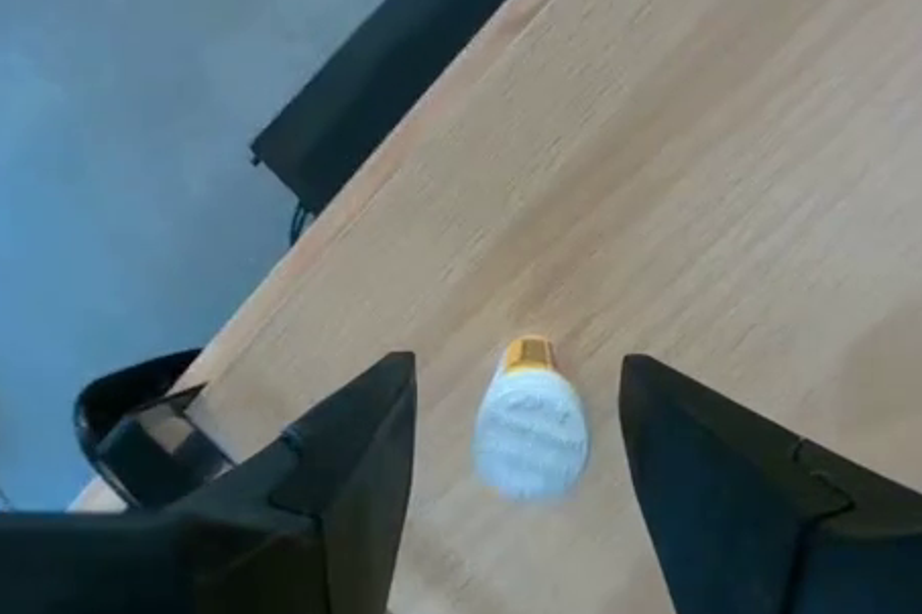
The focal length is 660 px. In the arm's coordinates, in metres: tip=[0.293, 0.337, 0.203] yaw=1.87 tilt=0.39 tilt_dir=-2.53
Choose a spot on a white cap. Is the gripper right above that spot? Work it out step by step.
White cap: at (526, 432)
Where the gripper would land: (531, 386)
Error right in the picture: about -0.001 m
Error up in the picture: about -0.005 m
Picture right, in the arm's axes = (cos(yaw), sin(yaw)) = (cos(1.87), sin(1.87)) = (-0.295, 0.956)
Picture up, in the arm's axes = (-sin(yaw), cos(yaw)) = (-0.956, -0.295)
Move = error right * picture right + error up * picture up = -0.001 * (-0.295, 0.956) + (-0.005) * (-0.956, -0.295) = (0.005, 0.001) m
Target = tip + move = (0.293, 0.337) + (0.005, 0.001) = (0.298, 0.338) m
Distance to move = sqrt(0.005^2 + 0.001^2) = 0.005 m
Lined up (within 0.02 m)? 0.005 < 0.02, so yes
